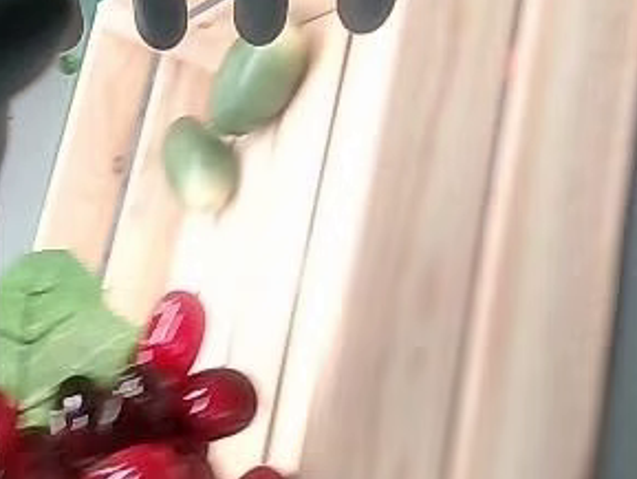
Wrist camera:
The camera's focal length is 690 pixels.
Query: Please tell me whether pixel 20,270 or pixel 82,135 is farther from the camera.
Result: Pixel 82,135
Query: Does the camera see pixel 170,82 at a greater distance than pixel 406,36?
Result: Yes
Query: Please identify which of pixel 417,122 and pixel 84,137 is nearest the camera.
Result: Pixel 417,122
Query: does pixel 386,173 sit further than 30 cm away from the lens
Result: No
